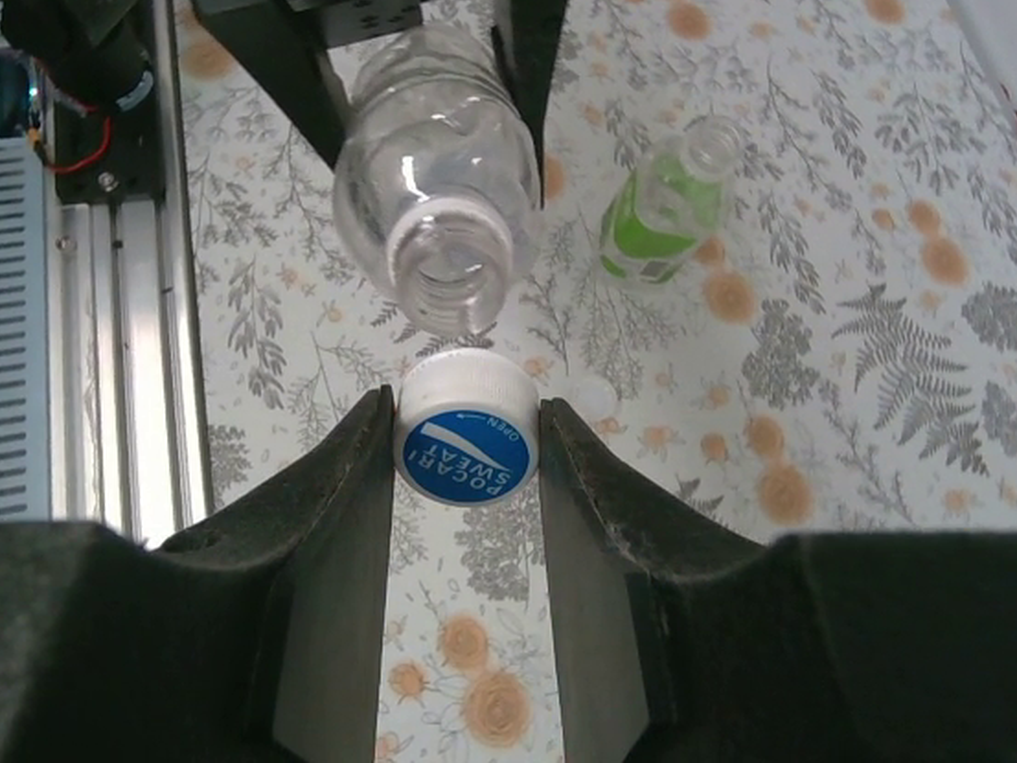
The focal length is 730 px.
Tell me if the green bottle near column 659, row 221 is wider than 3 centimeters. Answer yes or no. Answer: yes
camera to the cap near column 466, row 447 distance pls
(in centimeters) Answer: 13.9 centimeters
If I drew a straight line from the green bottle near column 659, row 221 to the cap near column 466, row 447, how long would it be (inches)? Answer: 13.0 inches
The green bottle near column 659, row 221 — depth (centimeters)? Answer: 43.7 centimeters
